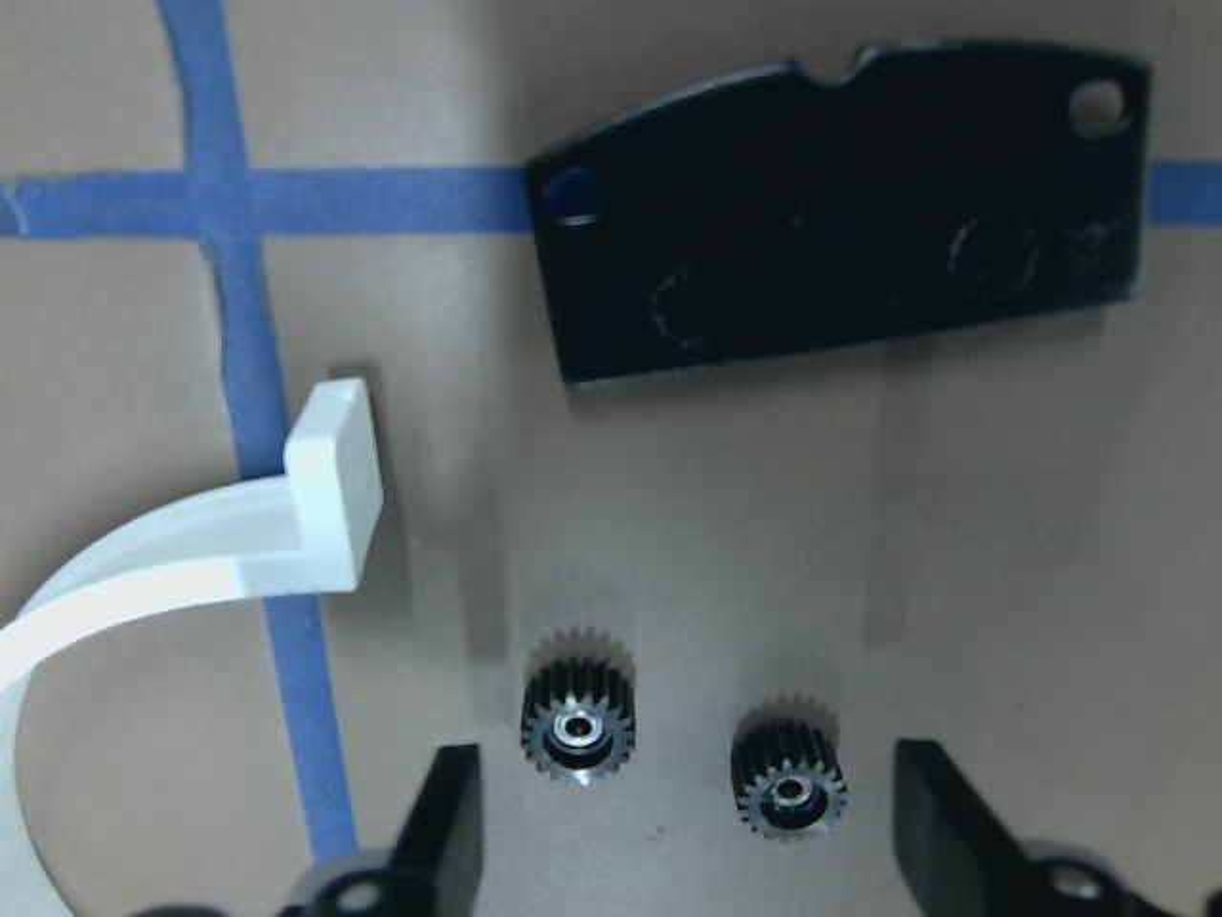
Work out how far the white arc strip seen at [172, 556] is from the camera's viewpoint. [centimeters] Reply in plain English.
In camera coordinates, the white arc strip seen at [172, 556] has a depth of 13.8 centimeters.
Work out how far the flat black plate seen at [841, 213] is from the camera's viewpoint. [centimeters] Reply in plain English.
In camera coordinates, the flat black plate seen at [841, 213] has a depth of 12.9 centimeters.
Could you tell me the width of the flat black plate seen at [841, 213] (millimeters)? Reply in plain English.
The breadth of the flat black plate seen at [841, 213] is about 38 millimeters.
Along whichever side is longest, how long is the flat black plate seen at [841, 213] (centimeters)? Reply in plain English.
Measured end to end, the flat black plate seen at [841, 213] is approximately 8.9 centimeters.
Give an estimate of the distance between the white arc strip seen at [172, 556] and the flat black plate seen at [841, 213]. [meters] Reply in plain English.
A straight line from the white arc strip seen at [172, 556] to the flat black plate seen at [841, 213] would be 0.115 meters long.
